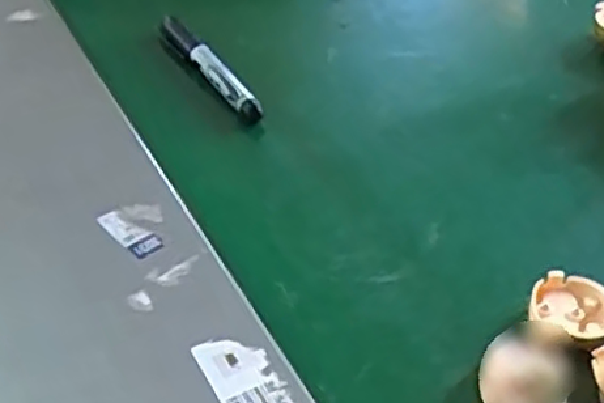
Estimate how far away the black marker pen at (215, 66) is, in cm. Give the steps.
Opposite edges: (162, 21), (262, 119)
True size parallel to the image plane ≈ 10.4 cm
Size in the image = √((262 - 162)² + (119 - 21)²) = 140 px
Focal length ≈ 840 px
Distance = focal length × true size / size in the image = 840 × 10.4 / 140 = 62.4 cm
